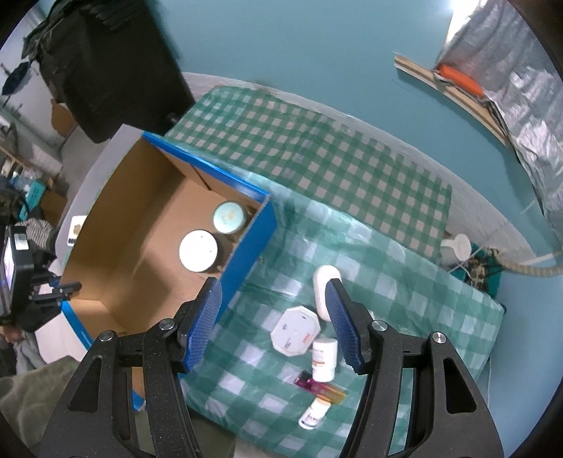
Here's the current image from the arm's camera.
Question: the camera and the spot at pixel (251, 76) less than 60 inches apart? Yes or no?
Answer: Yes

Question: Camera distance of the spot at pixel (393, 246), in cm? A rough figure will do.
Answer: 29 centimetres

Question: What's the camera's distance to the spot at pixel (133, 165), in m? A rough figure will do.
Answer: 0.27 metres

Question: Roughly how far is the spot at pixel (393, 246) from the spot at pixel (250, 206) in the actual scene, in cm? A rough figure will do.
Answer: 22 centimetres

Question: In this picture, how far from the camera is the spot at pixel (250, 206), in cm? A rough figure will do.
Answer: 28 centimetres

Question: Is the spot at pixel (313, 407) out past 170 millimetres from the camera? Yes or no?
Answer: Yes

